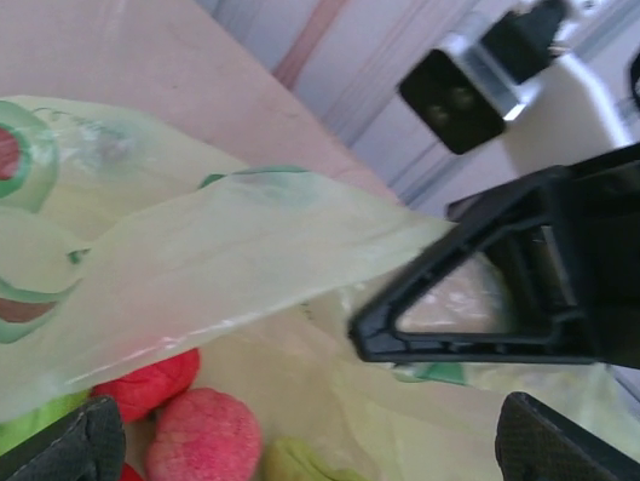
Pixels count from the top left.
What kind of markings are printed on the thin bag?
The bag has green printed markings, with some red areas inside green outlines on the left.

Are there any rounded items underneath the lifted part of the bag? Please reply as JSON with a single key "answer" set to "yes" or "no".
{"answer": "yes"}

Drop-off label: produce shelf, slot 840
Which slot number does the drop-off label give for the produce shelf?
The label gives slot 840.

How far off is the spot at pixel (566, 274) from whoever took this picture? Round it. Use a full sentence.
The camera sees the spot at pixel (566, 274) at a depth of 15 centimetres.

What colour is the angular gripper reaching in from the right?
Black

What distance separates the spot at pixel (13, 67) from the camera? Round it. Use a full sentence.
The scene depth at the spot at pixel (13, 67) is 35 centimetres.

Determine whether the spot at pixel (338, 250) is positioned farther from the camera than the spot at (153, 383).
no

Measure how far the spot at (153, 383) and the spot at pixel (272, 40) are from each other. Round it. Use a full sentence.
Taking depth into account, the spot at (153, 383) and the spot at pixel (272, 40) are 47 centimetres apart.

